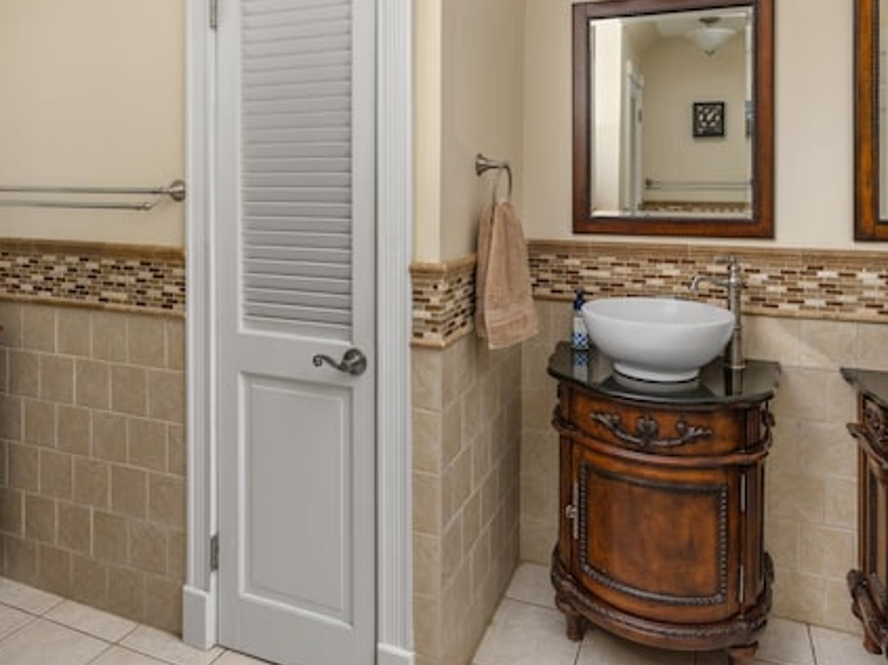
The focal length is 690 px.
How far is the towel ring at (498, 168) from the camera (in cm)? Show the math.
Edges: (475, 156), (514, 187)
Real size ≈ 14.1 cm
Apparent size = sqrt((514 - 475)^2 + (187 - 156)^2) = 50 px
Distance = focal length * real size / apparent size = 690 * 14.1 / 50 = 194.6 cm
